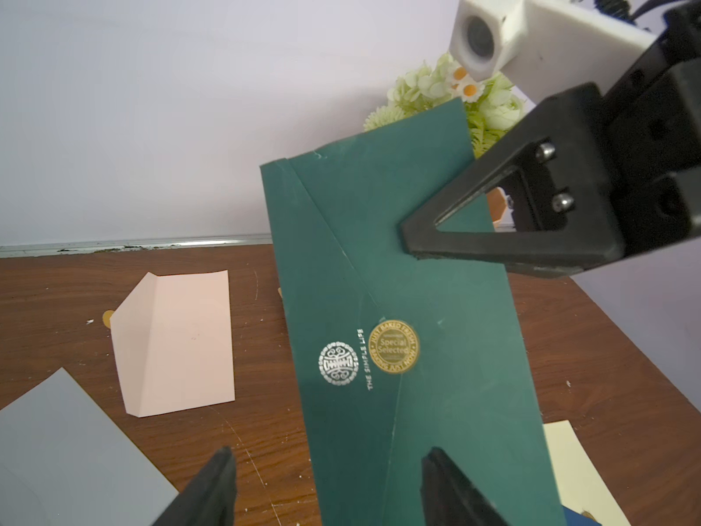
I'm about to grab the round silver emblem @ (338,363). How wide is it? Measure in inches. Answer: 0.8 inches
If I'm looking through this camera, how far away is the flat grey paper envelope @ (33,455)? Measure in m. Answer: 0.312 metres
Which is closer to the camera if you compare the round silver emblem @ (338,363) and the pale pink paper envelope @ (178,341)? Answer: the round silver emblem
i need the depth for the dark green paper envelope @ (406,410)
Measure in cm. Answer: 14.8 centimetres
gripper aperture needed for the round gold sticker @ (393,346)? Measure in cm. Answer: 2.6 centimetres
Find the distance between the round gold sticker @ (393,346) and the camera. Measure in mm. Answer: 150 millimetres
